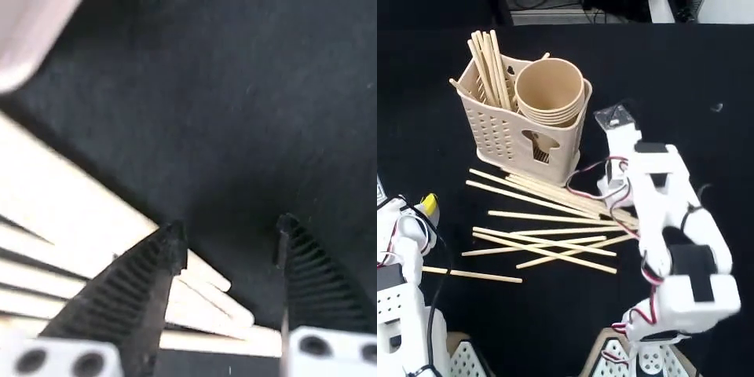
Is the loose chopsticks @ [205, 294] farther from the camera than the point at [89, 347], or is it the other way around?
loose chopsticks @ [205, 294]

Is the point at [108, 151] farther from the camera than the point at [189, 319], or is it the other way around?
point at [189, 319]

If I'm looking through this camera, how far away is the point at [270, 118], in inches? Number only.
4.6

Depth estimate for the point at [88, 213], please. Use inches. Number only.
5.2

Tell me the distance between the camera and the point at [338, 209]. Use inches. Number only.
5.0

How far back from the lens is the point at [232, 283], in inches? Number only.
5.6

Compute the norm of the vector from the loose chopsticks @ [205, 294] to the point at [270, 118]. Use inches. Number only.
2.9

